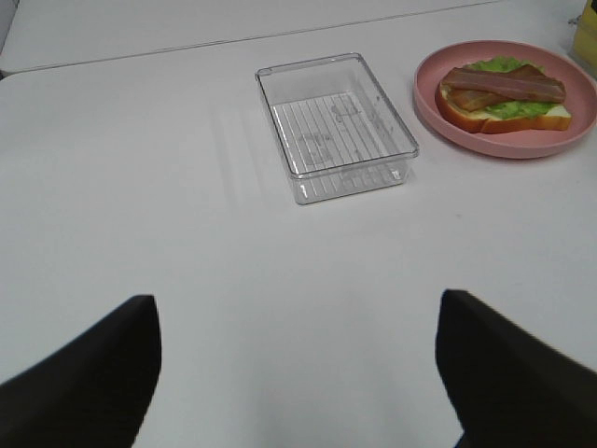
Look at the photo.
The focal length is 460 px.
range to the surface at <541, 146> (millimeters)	489
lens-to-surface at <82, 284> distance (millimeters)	419
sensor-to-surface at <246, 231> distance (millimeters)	456
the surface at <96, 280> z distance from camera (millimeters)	422
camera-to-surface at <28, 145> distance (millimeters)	549
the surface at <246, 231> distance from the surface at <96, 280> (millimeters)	143
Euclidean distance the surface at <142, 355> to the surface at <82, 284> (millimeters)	352
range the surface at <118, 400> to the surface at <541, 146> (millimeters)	502
